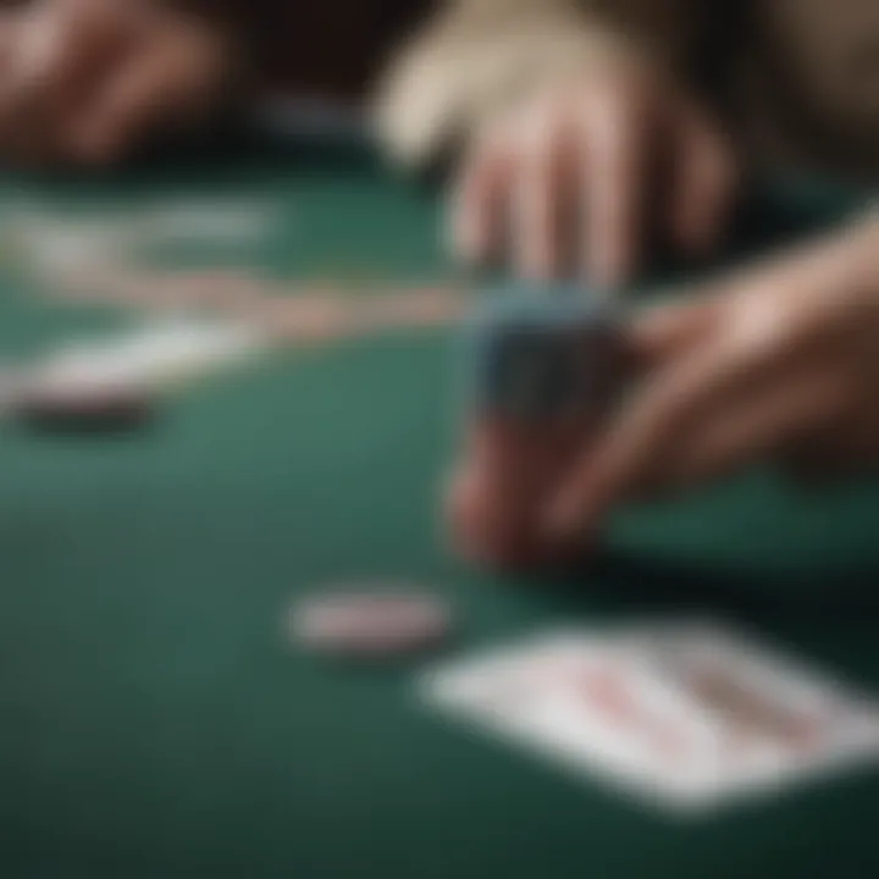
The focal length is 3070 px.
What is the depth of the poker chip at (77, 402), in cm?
93.9
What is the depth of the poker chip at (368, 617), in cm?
75.8
